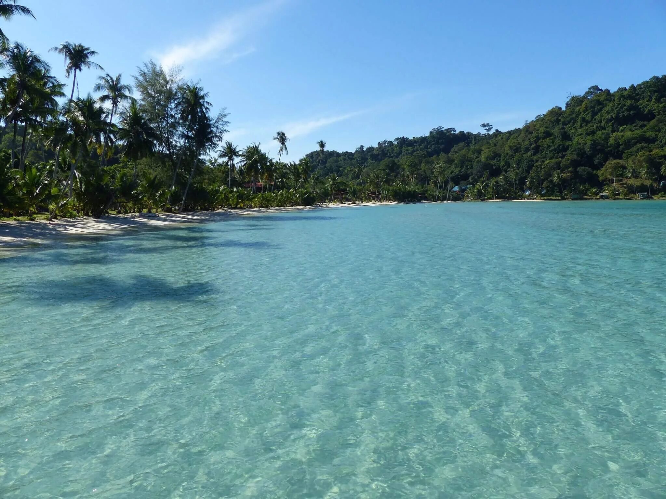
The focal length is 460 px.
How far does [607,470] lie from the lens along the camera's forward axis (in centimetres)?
387

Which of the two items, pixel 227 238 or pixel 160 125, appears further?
pixel 160 125

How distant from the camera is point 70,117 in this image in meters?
30.7

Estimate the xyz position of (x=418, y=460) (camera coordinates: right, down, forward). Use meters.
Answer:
(0.74, 1.84, 4.03)

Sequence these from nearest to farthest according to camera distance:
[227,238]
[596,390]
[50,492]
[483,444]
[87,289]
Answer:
[50,492]
[483,444]
[596,390]
[87,289]
[227,238]

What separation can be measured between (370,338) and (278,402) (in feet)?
8.58

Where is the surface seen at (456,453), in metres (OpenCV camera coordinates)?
(1.11, 1.83, 4.14)

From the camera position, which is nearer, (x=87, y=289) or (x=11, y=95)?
(x=87, y=289)

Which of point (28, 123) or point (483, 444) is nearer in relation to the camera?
point (483, 444)

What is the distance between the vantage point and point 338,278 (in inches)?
500

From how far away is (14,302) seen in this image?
31.2 feet

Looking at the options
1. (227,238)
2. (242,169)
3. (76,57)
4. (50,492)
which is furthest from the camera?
(242,169)

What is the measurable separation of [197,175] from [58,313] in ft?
134

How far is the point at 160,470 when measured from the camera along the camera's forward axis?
386 cm

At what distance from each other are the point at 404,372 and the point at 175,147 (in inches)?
1702

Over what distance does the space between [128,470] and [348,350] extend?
11.7ft

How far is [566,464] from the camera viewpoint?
12.9ft

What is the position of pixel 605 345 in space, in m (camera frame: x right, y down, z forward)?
(4.12, 1.45, 6.98)

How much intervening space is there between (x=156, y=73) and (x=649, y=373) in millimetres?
46021

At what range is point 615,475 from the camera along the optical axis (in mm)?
3809

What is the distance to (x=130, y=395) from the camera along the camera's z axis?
5.23m

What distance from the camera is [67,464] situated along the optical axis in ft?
12.8

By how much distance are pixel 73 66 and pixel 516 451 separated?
4688 centimetres
